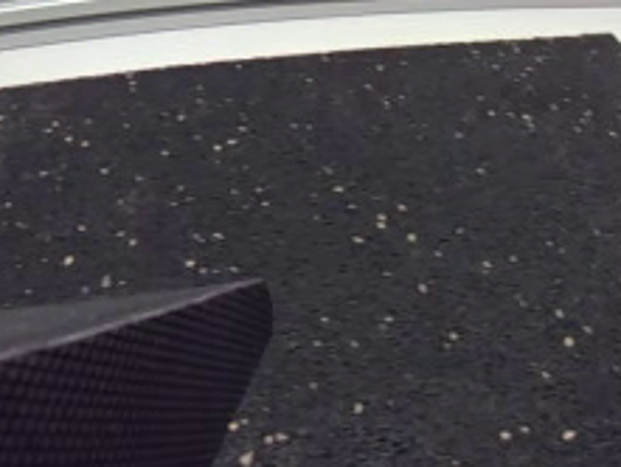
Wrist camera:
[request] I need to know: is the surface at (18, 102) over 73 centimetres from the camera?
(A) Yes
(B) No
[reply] B
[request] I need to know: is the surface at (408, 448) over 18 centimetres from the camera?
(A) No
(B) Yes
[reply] B
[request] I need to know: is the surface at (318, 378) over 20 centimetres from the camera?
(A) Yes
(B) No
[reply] A
